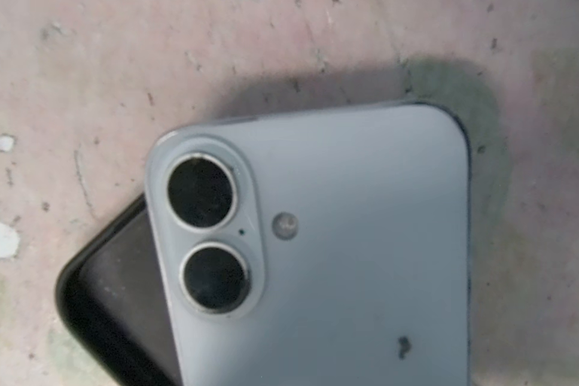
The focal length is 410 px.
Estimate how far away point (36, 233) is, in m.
0.111
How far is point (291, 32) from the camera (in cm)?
10.0
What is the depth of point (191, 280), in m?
0.084
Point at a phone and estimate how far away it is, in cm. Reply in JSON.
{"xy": [311, 210], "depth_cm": 8.0}
